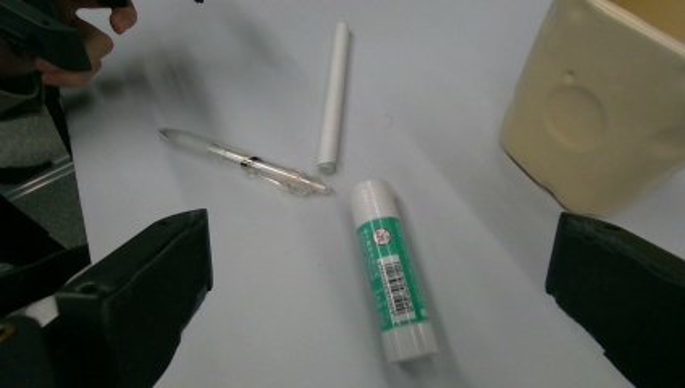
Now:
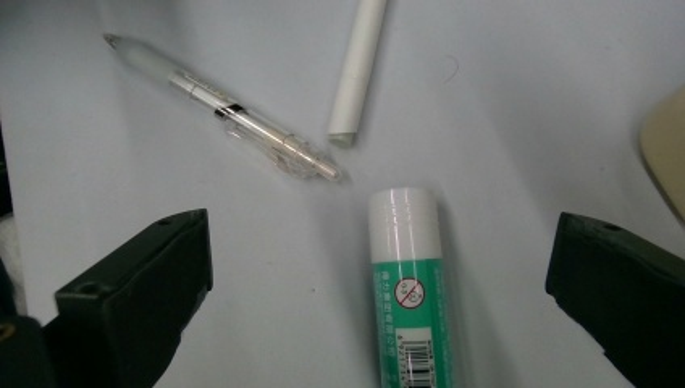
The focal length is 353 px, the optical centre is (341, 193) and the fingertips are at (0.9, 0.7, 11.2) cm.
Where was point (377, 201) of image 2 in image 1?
[354, 191]
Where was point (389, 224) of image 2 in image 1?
[361, 200]
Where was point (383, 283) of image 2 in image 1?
[365, 236]
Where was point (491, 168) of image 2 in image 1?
[424, 172]
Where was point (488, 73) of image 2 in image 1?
[412, 120]
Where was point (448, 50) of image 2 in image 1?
[385, 112]
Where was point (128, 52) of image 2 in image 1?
[177, 137]
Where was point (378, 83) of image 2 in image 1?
[345, 134]
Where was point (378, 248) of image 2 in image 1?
[358, 217]
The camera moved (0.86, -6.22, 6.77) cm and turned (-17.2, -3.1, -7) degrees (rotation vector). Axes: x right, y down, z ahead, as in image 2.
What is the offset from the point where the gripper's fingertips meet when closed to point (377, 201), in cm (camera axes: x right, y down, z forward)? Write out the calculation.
Same point in image 1: (354, 191)
Lens distortion: small
Without the rotation = (354, 191) rotated by (17.2, 3.1, 7) degrees = (381, 85)
Parallax in y = 85 - 201 = -116 px
Pixels from centre = 85 - 193 = -108 px
Depth = (focal length × move down - pixels from centre × move ahead) / parallax = (353 × (-6.22) - (-108) × 6.77) / (-116) = (-2195.66 - (-731.16)) / (-116) = -1464.5 / (-116) = 12.6 cm
Right of the camera = (x - centre x) × depth / focal length = (377 - 341) × 12.6 / 353 = 1.3 cm
Down from the camera = (y - centre y) × depth / focal length = (201 - 193) × 12.6 / 353 = 0.3 cm
Offset = (right, down, depth) - fingertips = (1.3, 0.3, 12.6) - (0.9, 0.7, 11.2) = (0.4, -0.4, 1.4) cm
Is that point where the fingertips would close? no
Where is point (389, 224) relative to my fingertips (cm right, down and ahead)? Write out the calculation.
Same point in image 1: (361, 200)
Lens distortion: small
Without the rotation = (361, 200) rotated by (17.2, 3.1, 7) degrees = (387, 95)
Parallax in y = 95 - 224 = -129 px
Pixels from centre = 95 - 193 = -98 px
Depth = (focal length × move down - pixels from centre × move ahead) / parallax = (353 × (-6.22) - (-98) × 6.77) / (-129) = (-2195.66 - (-663.46)) / (-129) = -1532.2 / (-129) = 11.9 cm
Right of the camera = (x - centre x) × depth / focal length = (389 - 341) × 11.9 / 353 = 1.6 cm
Down from the camera = (y - centre y) × depth / focal length = (224 - 193) × 11.9 / 353 = 1.0 cm
Offset = (right, down, depth) - fingertips = (1.6, 1.0, 11.9) - (0.9, 0.7, 11.2) = (0.7, 0.3, 0.7) cm
Is that point where the fingertips would close? maybe
